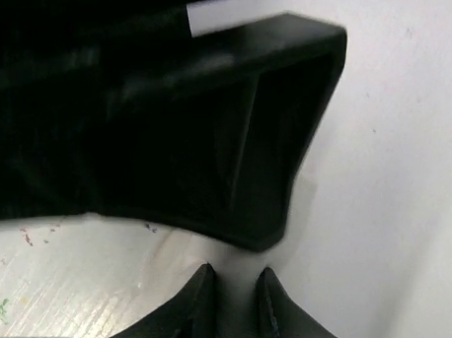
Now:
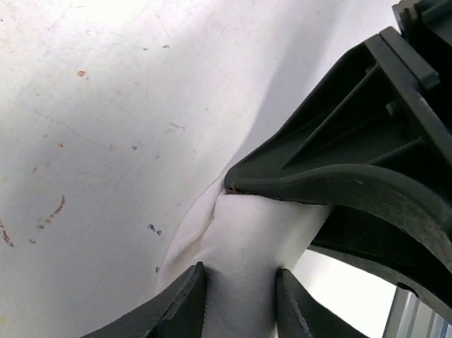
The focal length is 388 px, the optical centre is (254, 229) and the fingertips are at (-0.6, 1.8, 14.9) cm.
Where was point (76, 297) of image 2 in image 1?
[79, 284]
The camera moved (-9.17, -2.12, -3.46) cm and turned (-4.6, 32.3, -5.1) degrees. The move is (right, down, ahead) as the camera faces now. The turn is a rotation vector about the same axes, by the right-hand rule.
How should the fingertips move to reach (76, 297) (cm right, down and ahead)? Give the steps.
Match in image 1: (79, 284)
Lens distortion: small
With the camera's turn undone = (79, 284) rotated by (4.6, -32.3, 5.1) degrees = (-336, 237)
Parallax in x = -336 - 76 = -412 px
Pixels from centre = -336 - 254 = -590 px
Depth = (focal length * move right - pixels from centre * move ahead) / parallax = (388 * (-9.17) - (-590) * (-3.46)) / (-412) = (-3557.96 - 2041.4) / (-412) = -5599.36 / (-412) = 13.6 cm
Right of the camera = (x - centre x) * depth / focal length = (76 - 254) * 13.6 / 388 = -6.2 cm
Down from the camera = (y - centre y) * depth / focal length = (297 - 229) * 13.6 / 388 = 2.4 cm
Offset = (right, down, depth) - fingertips = (-6.2, 2.4, 13.6) - (-0.6, 1.8, 14.9) = (-5.6, 0.6, -1.3) cm
Between the fingers? no
